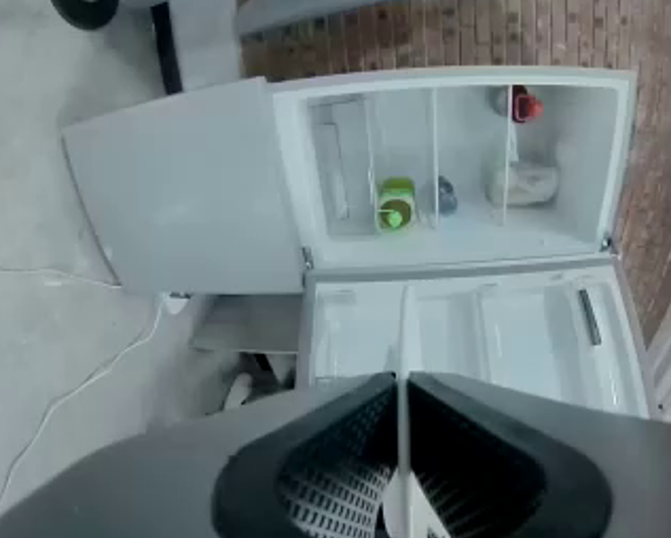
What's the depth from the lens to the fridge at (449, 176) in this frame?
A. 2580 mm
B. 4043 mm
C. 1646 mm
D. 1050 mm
D. 1050 mm
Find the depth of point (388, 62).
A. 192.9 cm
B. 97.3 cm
B. 97.3 cm
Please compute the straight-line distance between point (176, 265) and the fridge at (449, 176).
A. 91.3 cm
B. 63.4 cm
A. 91.3 cm
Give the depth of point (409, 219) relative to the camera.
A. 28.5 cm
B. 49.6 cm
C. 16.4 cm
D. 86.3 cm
D. 86.3 cm
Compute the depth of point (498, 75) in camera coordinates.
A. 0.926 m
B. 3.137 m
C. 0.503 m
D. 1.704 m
C. 0.503 m
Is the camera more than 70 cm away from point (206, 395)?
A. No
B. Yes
B. Yes
